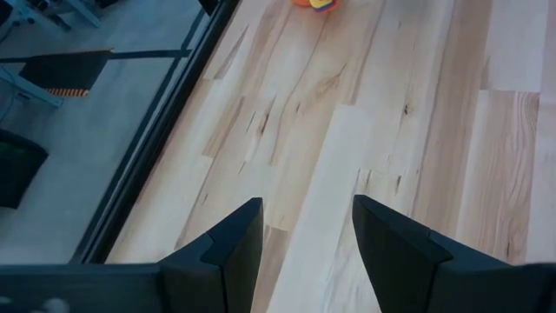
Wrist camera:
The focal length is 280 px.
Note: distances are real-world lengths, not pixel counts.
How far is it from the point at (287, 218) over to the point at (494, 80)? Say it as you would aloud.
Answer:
two hundred thirty-six millimetres
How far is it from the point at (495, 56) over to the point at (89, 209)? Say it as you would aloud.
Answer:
two thousand one hundred fifteen millimetres
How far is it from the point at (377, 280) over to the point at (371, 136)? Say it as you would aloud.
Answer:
two hundred nineteen millimetres
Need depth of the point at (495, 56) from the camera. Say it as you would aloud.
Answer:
two hundred sixty-nine millimetres
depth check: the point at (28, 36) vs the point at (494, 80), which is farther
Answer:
the point at (28, 36)
